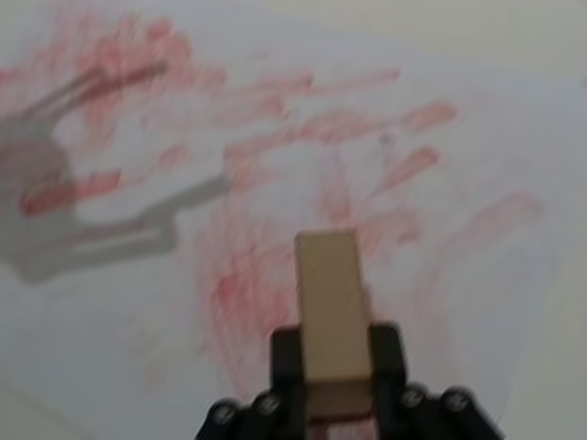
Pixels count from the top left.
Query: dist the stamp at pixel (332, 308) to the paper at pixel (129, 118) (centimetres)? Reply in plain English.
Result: Close to 15.3 centimeters.
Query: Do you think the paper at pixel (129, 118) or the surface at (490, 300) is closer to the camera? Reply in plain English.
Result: The surface at (490, 300) is nearer the lens.
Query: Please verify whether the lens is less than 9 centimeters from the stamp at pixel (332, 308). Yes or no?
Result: No
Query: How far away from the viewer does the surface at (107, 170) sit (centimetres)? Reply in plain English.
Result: That's 26.5 centimeters.
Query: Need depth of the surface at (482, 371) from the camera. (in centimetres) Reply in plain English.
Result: That's 19.2 centimeters.
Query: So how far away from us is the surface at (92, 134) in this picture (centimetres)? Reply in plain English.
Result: I'd estimate 27.8 centimeters.
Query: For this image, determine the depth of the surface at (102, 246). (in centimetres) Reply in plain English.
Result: Approximately 24.4 centimeters.
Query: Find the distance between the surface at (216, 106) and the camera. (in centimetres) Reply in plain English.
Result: About 27.3 centimeters from the camera.
